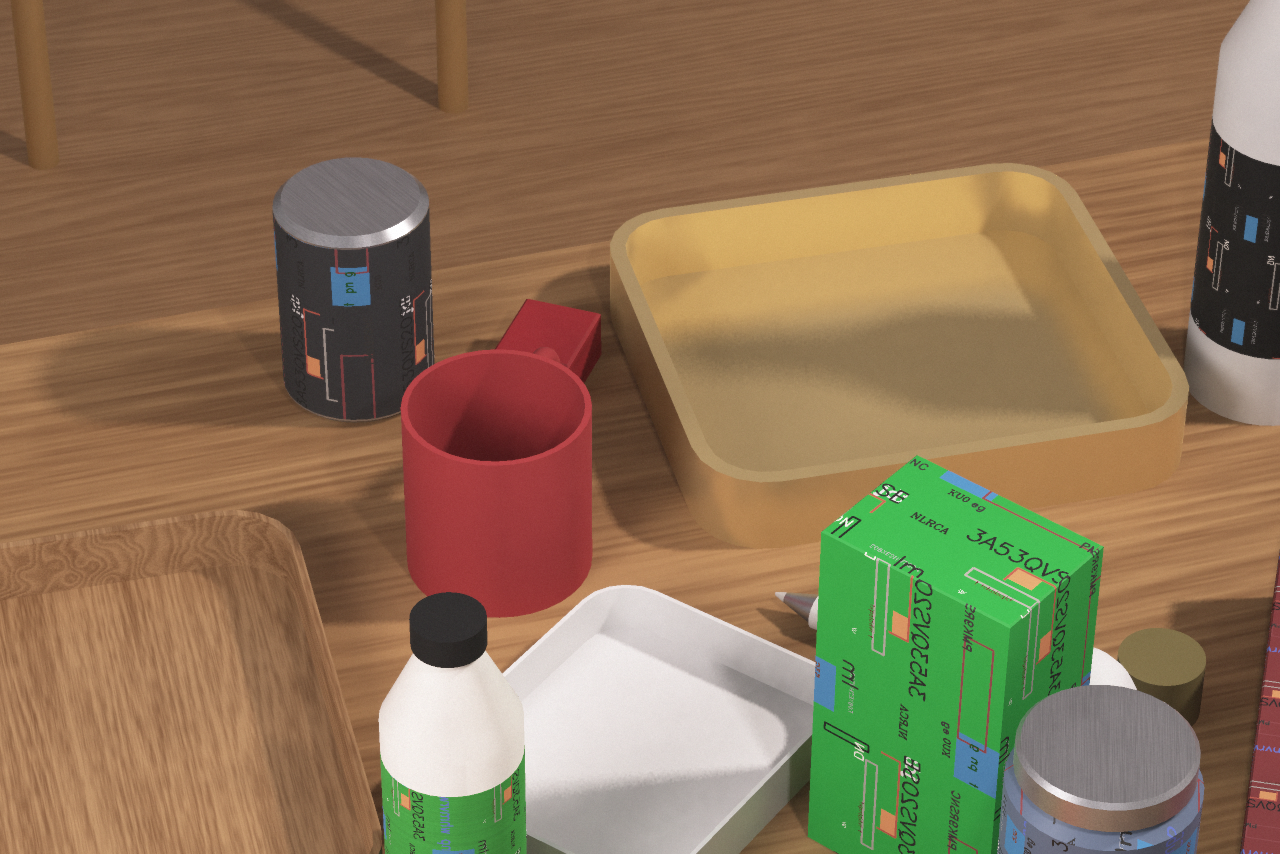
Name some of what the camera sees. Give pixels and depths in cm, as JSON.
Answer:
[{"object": "mug", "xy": [498, 508], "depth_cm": 169.8}, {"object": "jar", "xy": [1102, 777], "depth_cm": 143.9}]

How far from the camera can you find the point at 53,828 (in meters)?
1.623

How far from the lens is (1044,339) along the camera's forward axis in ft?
6.242

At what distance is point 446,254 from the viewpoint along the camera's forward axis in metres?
3.358

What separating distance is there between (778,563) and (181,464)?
0.292 meters

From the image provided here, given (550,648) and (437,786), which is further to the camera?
(550,648)

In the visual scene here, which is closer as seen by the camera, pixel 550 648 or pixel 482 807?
pixel 482 807

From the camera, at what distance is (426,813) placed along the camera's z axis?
1.506m

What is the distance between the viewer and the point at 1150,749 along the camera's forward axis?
1451mm

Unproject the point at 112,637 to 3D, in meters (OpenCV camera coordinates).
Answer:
(-0.237, 0.095, 1.721)

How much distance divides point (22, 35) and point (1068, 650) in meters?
2.024

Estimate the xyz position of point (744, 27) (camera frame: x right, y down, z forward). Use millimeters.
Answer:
(100, -382, 3657)

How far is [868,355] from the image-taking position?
1891 millimetres

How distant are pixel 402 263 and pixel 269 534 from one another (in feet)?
0.492

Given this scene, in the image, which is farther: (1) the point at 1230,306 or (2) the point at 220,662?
(1) the point at 1230,306

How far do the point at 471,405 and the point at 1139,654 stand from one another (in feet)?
1.077

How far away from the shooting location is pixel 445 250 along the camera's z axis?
336.3 centimetres

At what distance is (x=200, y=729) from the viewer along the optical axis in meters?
1.673
